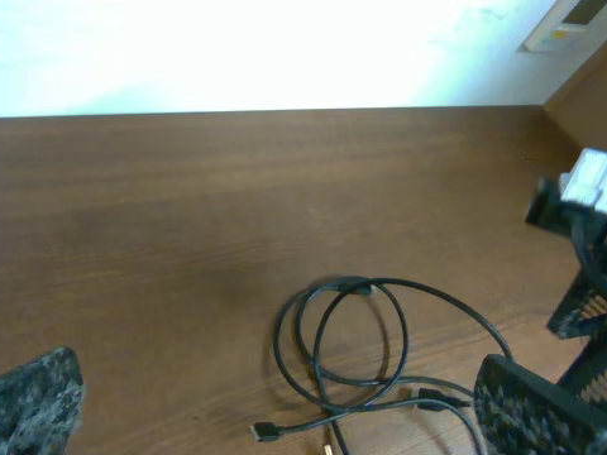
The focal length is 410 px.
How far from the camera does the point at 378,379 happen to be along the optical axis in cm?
44.1

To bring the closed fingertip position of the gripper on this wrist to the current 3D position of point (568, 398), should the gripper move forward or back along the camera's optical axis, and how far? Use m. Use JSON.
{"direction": "back", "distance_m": 0.021}

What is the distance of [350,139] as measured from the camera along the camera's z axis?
666 mm

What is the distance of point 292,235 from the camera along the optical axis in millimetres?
515

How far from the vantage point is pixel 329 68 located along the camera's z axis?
24.46 inches

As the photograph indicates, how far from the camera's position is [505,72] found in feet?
2.65

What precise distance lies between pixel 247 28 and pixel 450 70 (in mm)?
403

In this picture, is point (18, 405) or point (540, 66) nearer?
point (18, 405)

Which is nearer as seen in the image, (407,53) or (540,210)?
(540,210)

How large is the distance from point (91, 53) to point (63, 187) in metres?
0.16

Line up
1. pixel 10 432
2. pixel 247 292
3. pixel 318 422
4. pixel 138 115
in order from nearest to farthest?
pixel 10 432
pixel 318 422
pixel 247 292
pixel 138 115

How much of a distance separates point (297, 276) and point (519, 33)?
60.1 centimetres

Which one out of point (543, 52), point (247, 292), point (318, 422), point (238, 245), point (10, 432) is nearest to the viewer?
point (10, 432)

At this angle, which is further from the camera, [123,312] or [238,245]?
[238,245]

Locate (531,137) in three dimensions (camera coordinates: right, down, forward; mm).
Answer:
(473, -188, 868)

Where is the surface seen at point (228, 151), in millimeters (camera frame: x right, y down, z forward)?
(-104, -106, 564)

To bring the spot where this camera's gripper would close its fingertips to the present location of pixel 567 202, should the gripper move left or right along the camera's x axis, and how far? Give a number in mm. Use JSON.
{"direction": "right", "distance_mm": 155}

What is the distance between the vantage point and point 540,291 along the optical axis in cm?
60.3

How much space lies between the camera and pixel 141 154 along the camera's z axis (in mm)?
512

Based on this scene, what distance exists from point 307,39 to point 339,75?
0.10m

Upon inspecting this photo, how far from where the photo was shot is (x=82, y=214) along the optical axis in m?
0.44

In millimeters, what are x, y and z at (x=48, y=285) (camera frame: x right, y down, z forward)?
(-247, 56, 384)

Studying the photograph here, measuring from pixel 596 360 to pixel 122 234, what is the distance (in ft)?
1.38

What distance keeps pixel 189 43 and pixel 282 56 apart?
133 mm

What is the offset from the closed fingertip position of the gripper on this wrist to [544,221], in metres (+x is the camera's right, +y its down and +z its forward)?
(0.148, -0.037, 0.154)

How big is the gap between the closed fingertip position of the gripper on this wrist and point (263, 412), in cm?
32.3

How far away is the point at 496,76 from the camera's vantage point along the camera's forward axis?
31.81 inches
